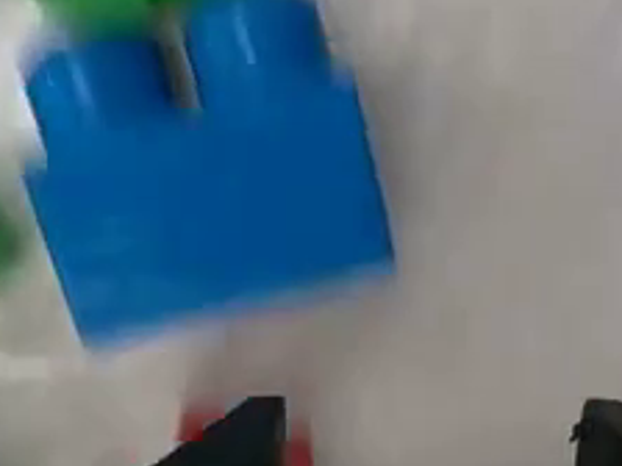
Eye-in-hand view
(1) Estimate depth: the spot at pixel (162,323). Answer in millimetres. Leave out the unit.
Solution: 165
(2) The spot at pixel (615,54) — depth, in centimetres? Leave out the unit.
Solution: 19.5
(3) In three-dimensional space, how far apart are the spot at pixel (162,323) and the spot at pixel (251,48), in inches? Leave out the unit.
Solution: 2.0
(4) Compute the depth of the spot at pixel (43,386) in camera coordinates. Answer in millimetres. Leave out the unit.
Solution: 203
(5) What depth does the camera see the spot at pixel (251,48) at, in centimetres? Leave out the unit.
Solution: 15.9
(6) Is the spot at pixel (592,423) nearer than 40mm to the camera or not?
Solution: no
